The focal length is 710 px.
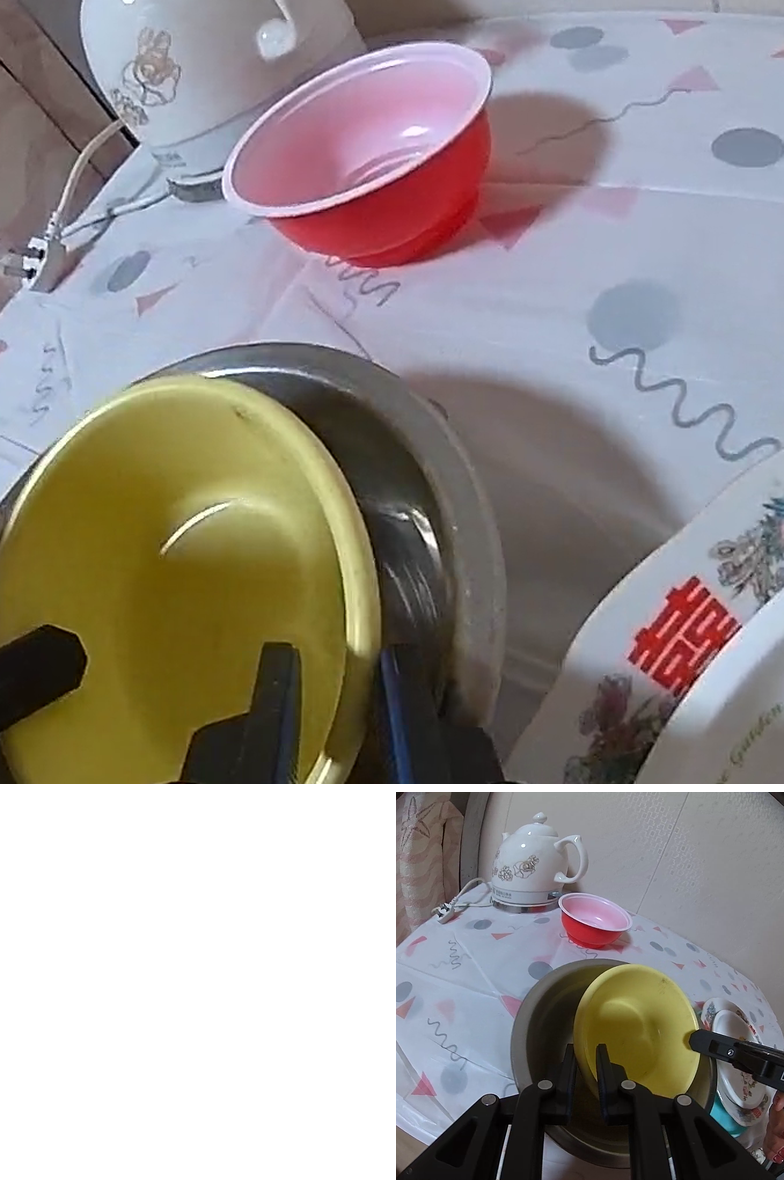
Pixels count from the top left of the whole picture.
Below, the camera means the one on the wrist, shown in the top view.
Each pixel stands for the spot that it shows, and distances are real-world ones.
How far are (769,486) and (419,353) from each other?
0.452 feet

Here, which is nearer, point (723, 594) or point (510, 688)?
point (723, 594)

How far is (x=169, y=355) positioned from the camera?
309 mm

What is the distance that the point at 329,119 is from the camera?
1.025 ft

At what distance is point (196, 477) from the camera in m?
0.185

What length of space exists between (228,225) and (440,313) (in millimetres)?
165

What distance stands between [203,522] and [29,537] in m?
0.050

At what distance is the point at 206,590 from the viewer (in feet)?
0.597

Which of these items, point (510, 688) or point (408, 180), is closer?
point (510, 688)

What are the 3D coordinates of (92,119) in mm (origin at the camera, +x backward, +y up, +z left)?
(-587, 260, 270)

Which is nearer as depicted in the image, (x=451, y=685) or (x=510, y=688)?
(x=451, y=685)

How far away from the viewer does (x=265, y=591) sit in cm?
17.5

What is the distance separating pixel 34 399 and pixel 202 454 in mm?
218

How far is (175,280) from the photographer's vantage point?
352mm

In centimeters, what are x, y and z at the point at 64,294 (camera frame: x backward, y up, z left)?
(-41.4, 6.6, 20.4)

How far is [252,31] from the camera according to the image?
1.075 feet

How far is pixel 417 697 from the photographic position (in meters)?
0.100
